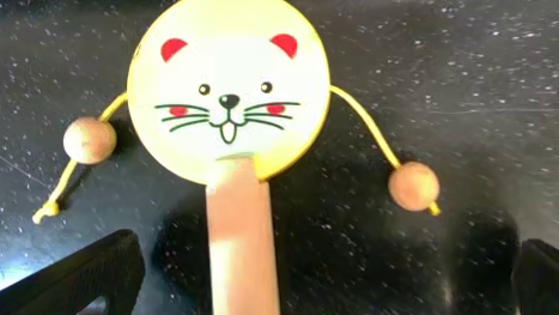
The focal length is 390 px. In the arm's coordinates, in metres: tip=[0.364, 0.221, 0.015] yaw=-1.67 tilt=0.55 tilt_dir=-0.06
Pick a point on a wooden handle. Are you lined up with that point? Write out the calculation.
Wooden handle: at (242, 249)
Spot straight below the gripper: (330, 236)
Gap right in the picture: about -0.018 m
Gap up in the picture: about 0.001 m
Picture right, in the arm's axes = (cos(yaw), sin(yaw)) = (cos(-1.67), sin(-1.67)) = (-0.099, -0.995)
Picture up, in the arm's axes = (-sin(yaw), cos(yaw)) = (0.995, -0.099)
Move = gap right * picture right + gap up * picture up = -0.018 * (-0.099, -0.995) + 0.001 * (0.995, -0.099) = (0.003, 0.018) m
New position = tip + move = (0.364, 0.221) + (0.003, 0.018) = (0.367, 0.239) m
Length of the move = sqrt(0.003^2 + 0.018^2) = 0.018 m
Lined up (within 0.02 m)? 0.018 < 0.02, so yes
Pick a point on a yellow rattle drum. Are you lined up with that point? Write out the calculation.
Yellow rattle drum: at (231, 92)
Spot straight below the gripper: (330, 236)
Gap right in the picture: about -0.024 m
Gap up in the picture: about 0.036 m
Picture right, in the arm's axes = (cos(yaw), sin(yaw)) = (cos(-1.67), sin(-1.67)) = (-0.099, -0.995)
Picture up, in the arm's axes = (-sin(yaw), cos(yaw)) = (0.995, -0.099)
Move = gap right * picture right + gap up * picture up = -0.024 * (-0.099, -0.995) + 0.036 * (0.995, -0.099) = (0.038, 0.020) m
New position = tip + move = (0.364, 0.221) + (0.038, 0.020) = (0.402, 0.241) m
Length of the move = sqrt(0.038^2 + 0.020^2) = 0.043 m
Lined up (within 0.02 m)? 0.043 >= 0.02, so no
